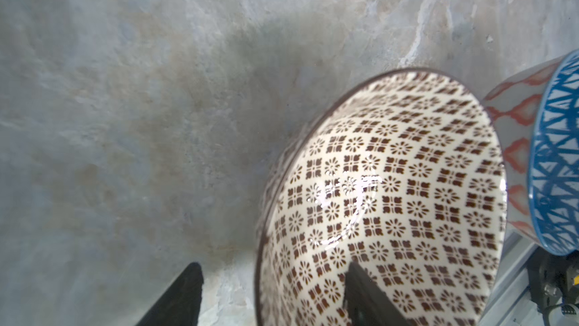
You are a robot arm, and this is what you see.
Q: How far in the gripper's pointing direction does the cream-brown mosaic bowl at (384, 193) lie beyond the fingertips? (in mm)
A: Looks like 45 mm.
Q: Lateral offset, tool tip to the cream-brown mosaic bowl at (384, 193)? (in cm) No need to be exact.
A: Something like 7 cm to the right.
